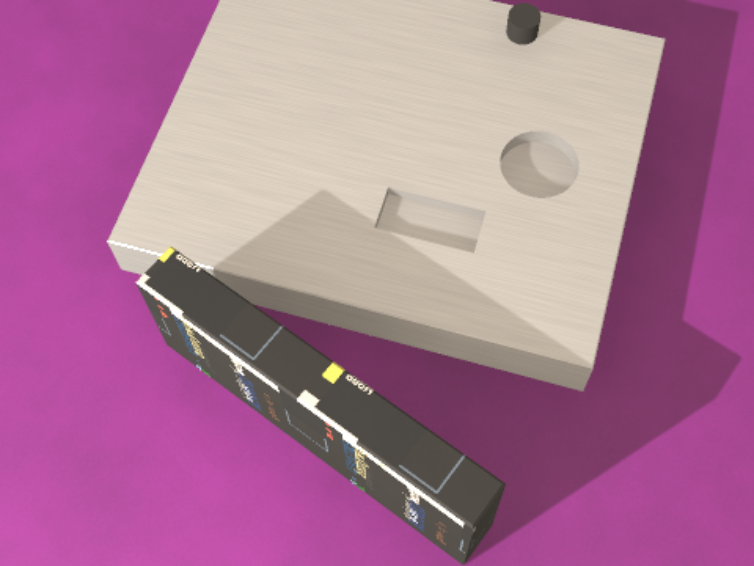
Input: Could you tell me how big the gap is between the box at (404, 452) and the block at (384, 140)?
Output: 8 millimetres.
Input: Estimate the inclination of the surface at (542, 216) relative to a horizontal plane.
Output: 0 degrees.
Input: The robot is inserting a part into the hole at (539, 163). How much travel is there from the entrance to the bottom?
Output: 7 millimetres.
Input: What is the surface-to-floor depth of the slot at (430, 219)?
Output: 5 millimetres.
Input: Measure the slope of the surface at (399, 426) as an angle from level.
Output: 0 degrees.
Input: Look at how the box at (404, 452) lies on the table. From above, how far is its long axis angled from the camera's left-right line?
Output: 37 degrees.
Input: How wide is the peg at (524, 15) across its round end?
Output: 12 millimetres.
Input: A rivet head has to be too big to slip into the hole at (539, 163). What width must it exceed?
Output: 28 millimetres.
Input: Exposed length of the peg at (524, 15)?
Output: 9 millimetres.
